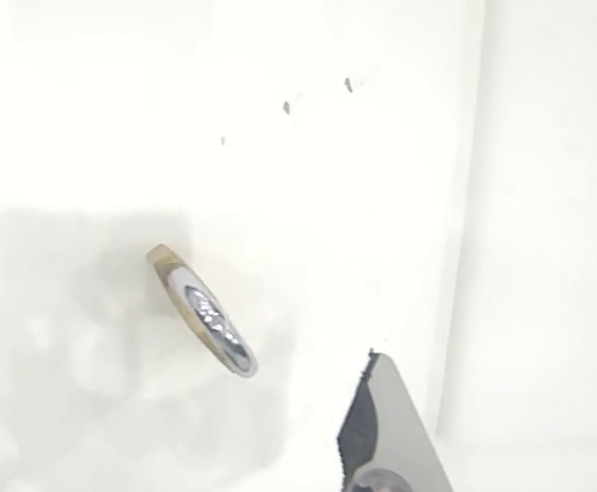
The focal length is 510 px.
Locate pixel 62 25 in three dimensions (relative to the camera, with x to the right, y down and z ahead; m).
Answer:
(-0.076, -0.073, 0.165)

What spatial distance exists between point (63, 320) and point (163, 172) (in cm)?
6.4

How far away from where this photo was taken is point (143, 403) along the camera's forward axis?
180mm

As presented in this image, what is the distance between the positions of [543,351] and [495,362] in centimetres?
2.1

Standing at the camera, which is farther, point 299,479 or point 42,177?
point 299,479

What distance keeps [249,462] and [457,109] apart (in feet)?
0.500

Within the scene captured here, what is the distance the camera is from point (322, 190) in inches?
7.79

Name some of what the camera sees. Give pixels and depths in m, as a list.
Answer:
- white table (31, 53): 0.162 m

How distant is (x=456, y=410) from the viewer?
8.79 inches

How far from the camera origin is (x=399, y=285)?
21.0cm

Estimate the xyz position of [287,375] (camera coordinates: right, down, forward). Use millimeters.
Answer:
(-3, 50, 199)

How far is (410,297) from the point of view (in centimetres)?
21.2

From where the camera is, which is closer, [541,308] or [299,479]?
[299,479]

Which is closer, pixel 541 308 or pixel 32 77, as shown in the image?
pixel 32 77

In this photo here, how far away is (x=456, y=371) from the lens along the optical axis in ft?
0.728

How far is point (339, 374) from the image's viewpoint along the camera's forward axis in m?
0.206

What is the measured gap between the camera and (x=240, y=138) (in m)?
0.187

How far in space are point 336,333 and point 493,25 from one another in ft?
0.398
